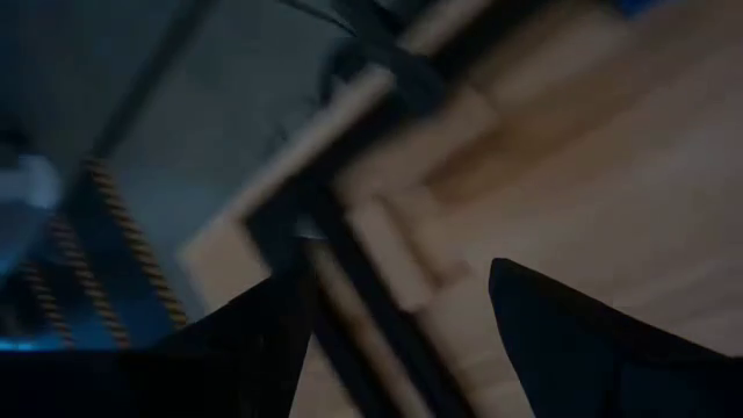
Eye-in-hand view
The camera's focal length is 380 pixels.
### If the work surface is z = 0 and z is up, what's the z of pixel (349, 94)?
About 0.0 cm.

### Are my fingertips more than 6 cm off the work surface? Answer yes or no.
Yes.

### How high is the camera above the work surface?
About 23.8 cm.

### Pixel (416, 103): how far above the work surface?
About 2.7 cm.

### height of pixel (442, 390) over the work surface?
About 1.9 cm.

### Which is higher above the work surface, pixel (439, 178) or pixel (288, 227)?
Pixel (288, 227).

